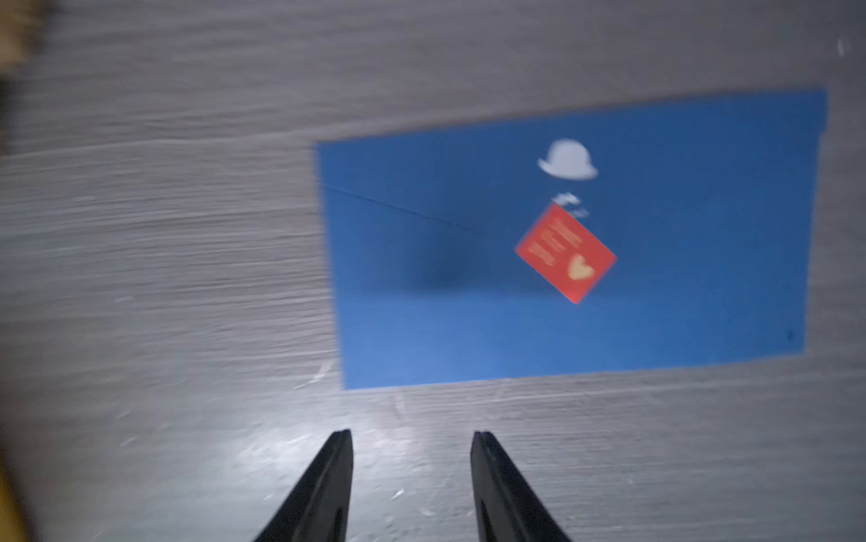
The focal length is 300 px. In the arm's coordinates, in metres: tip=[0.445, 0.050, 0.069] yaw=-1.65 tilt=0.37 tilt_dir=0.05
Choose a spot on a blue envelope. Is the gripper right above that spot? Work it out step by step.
Blue envelope: at (422, 328)
Going straight down, the gripper lands at: (428, 374)
Offset right in the picture ≈ -0.003 m
Offset up in the picture ≈ 0.022 m
Picture right, in the arm's axes = (cos(yaw), sin(yaw)) = (cos(-1.65), sin(-1.65)) = (-0.079, -0.997)
Picture up, in the arm's axes = (-sin(yaw), cos(yaw)) = (0.997, -0.079)
Move = offset right × picture right + offset up × picture up = -0.003 × (-0.079, -0.997) + 0.022 × (0.997, -0.079) = (0.022, 0.001) m
Target = tip + move = (0.445, 0.050) + (0.022, 0.001) = (0.467, 0.051) m
Length of the move = √(0.022² + 0.001²) = 0.022 m
Lined up (within 0.02 m)? 0.022 ≥ 0.02, so no
